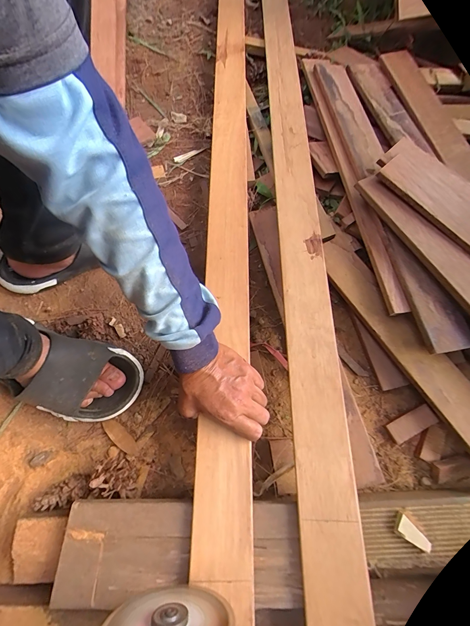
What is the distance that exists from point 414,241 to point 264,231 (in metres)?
0.227

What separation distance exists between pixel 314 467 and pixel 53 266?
0.464m

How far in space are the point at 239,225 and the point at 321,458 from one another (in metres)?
0.351

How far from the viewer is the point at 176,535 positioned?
30.6cm

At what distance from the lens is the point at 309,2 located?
0.802 m

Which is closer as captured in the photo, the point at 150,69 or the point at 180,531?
the point at 180,531

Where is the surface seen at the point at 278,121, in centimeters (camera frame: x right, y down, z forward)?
(8.4, -37.2, 54.4)

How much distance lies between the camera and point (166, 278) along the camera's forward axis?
0.875ft

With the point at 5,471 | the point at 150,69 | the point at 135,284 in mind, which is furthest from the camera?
the point at 150,69

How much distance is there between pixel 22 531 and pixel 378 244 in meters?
0.605

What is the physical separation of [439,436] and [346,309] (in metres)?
0.215

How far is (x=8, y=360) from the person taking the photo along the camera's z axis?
1.007ft

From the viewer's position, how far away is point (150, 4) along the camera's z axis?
0.752m

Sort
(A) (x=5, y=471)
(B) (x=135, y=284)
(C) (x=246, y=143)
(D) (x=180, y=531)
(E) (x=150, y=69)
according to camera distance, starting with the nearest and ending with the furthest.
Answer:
(B) (x=135, y=284), (D) (x=180, y=531), (A) (x=5, y=471), (C) (x=246, y=143), (E) (x=150, y=69)

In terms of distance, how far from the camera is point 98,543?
0.989 feet

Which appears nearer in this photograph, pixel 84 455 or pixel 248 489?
pixel 248 489

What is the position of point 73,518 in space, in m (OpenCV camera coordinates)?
(-0.178, 0.226, 0.309)

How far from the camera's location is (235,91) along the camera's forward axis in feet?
1.902

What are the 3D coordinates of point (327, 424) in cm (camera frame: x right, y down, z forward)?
(11.1, 13.4, 33.8)

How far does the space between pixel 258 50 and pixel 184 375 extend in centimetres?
78.9

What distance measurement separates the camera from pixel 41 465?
1.229ft

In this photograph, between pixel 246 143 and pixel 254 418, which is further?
pixel 246 143

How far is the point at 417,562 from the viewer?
321 mm
